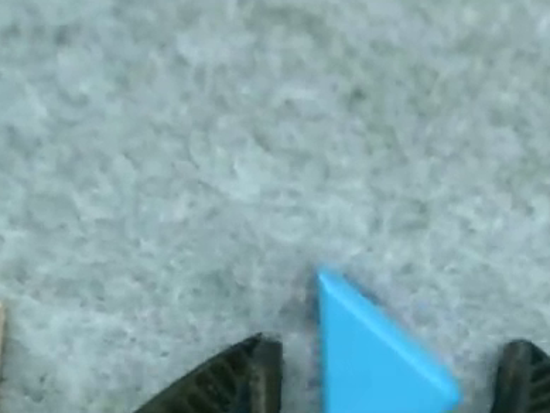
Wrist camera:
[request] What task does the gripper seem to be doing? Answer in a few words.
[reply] Picking up or placing a blue piece
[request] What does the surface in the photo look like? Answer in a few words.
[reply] Mottled pale grey surface
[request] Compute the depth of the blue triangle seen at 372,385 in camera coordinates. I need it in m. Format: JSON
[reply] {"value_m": 0.108}
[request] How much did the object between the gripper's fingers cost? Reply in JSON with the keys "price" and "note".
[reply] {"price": null, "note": "The price can't be told from the photo."}
